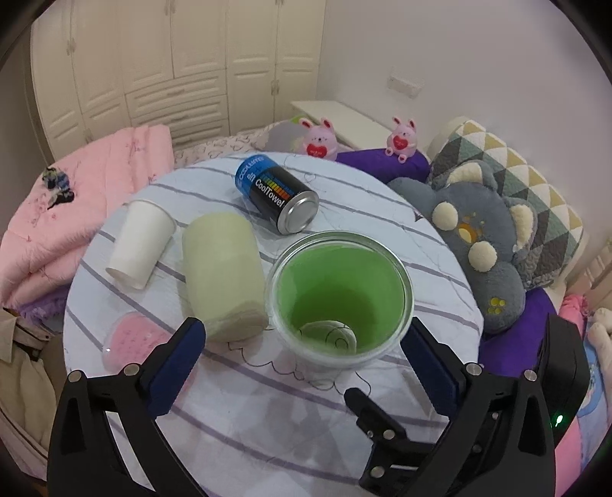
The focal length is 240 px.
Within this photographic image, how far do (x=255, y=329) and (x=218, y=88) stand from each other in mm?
1876

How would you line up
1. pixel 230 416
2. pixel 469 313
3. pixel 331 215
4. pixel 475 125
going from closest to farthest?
1. pixel 230 416
2. pixel 469 313
3. pixel 331 215
4. pixel 475 125

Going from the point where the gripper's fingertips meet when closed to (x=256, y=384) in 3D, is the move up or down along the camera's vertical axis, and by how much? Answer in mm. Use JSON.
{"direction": "down", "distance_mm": 82}

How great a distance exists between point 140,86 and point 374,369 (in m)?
1.989

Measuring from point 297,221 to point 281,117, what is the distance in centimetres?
193.5

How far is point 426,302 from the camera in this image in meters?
0.243

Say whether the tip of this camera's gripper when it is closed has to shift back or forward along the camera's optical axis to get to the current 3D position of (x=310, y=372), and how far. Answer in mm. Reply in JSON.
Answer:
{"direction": "forward", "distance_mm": 62}

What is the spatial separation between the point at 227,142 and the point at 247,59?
76.2 centimetres

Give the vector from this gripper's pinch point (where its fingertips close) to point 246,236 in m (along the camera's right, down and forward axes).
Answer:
(-0.050, -0.049, 0.081)

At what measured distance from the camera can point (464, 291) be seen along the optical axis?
0.843ft

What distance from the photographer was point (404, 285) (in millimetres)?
109

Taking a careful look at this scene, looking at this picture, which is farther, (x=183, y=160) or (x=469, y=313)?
(x=183, y=160)

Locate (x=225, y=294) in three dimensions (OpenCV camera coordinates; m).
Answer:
(-0.058, 0.033, 0.173)

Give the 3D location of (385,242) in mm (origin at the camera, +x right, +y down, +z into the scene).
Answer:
(112, -12, 298)

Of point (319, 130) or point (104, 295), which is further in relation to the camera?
point (319, 130)

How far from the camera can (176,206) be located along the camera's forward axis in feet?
1.034

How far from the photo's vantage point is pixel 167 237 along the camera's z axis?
9.84 inches

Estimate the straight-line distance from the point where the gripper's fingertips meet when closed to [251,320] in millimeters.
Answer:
63

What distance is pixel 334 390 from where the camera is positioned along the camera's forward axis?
0.599 feet

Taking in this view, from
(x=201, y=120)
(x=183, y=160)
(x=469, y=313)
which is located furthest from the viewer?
(x=201, y=120)

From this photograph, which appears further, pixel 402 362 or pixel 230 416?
pixel 402 362

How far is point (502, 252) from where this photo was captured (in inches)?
20.02

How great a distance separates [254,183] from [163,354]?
0.242m

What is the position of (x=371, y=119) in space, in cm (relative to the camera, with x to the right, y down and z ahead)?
(47.0, -87.5, 133.7)

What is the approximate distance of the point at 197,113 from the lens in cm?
147.7

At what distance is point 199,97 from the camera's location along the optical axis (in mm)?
1389

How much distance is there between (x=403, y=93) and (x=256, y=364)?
1.426m
